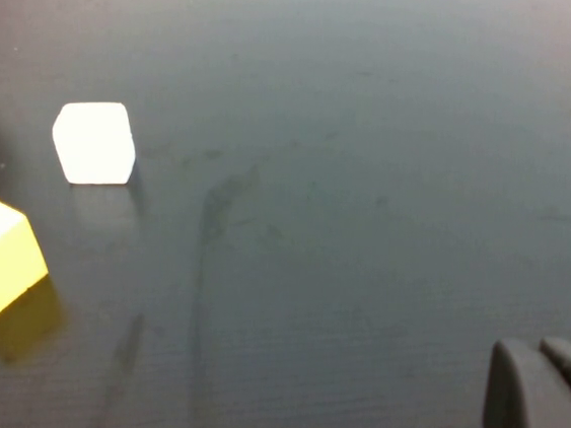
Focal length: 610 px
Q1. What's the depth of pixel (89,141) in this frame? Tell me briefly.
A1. The depth of pixel (89,141) is 381 mm.

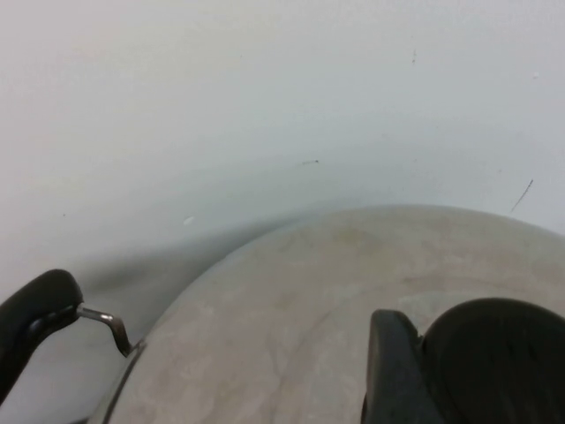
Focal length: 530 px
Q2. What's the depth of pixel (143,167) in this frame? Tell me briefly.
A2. The depth of pixel (143,167) is 231 mm.

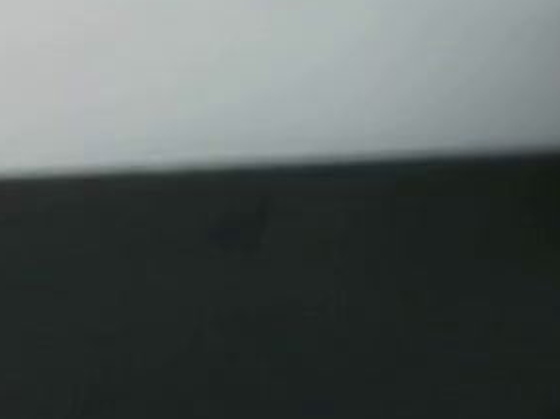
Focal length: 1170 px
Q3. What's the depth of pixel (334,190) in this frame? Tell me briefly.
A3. The depth of pixel (334,190) is 529 mm.

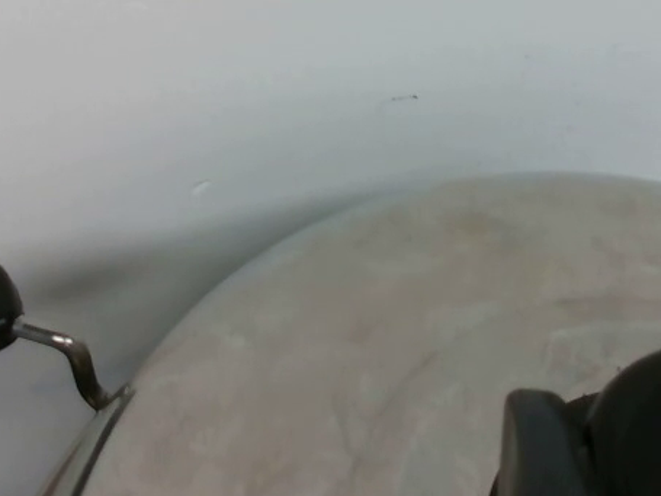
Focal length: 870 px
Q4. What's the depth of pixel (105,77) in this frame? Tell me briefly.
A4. The depth of pixel (105,77) is 224 mm.

